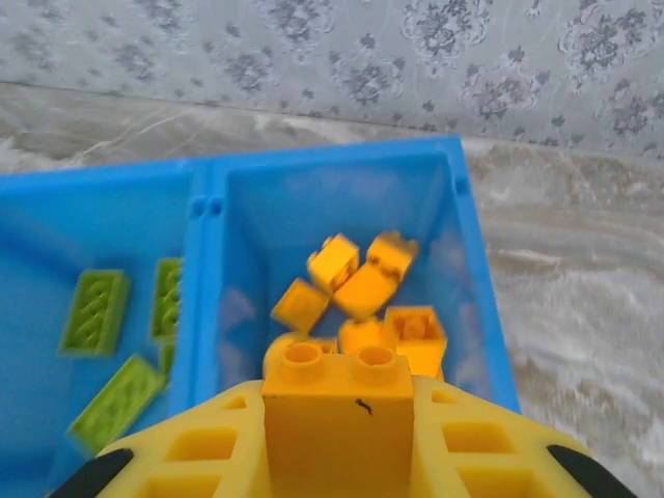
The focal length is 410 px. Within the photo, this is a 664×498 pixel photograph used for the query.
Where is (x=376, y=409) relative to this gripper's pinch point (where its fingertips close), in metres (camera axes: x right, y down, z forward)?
(0.007, -0.006, -0.019)

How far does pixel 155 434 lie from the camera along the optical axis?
0.068m

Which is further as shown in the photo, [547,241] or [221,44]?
[221,44]

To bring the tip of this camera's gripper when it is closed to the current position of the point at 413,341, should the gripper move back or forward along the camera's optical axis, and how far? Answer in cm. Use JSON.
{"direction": "forward", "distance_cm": 16.4}

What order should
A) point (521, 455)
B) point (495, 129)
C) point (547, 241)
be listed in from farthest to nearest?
point (495, 129) → point (547, 241) → point (521, 455)

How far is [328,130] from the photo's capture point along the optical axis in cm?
39.6

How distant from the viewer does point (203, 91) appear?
16.47 inches

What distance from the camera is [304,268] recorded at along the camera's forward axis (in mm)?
330

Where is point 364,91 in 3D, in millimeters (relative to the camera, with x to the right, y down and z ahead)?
(29, -147, 376)

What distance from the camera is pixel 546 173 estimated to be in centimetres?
35.9

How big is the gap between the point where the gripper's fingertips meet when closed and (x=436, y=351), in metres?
0.172

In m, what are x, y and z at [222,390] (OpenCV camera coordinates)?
(-0.056, 0.071, 0.203)

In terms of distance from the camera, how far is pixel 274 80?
38.4 centimetres

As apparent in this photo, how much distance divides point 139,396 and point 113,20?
0.322 m

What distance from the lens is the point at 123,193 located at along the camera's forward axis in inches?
10.27

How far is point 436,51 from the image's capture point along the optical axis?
32.1 centimetres

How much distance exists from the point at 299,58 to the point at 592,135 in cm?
27.7

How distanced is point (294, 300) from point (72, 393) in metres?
0.182

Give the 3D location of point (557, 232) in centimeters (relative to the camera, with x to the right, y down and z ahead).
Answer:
(18.7, -1.4, 33.5)

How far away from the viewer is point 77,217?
0.283 metres

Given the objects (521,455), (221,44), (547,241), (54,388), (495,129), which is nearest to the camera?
(521,455)

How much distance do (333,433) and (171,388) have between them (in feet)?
0.474

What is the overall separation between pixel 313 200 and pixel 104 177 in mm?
132

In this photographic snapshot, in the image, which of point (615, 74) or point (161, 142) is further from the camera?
point (161, 142)

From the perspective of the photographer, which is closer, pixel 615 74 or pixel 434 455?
pixel 434 455

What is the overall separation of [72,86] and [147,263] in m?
0.263

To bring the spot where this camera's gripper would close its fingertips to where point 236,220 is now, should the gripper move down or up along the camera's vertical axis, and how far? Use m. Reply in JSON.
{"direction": "up", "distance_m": 0.053}
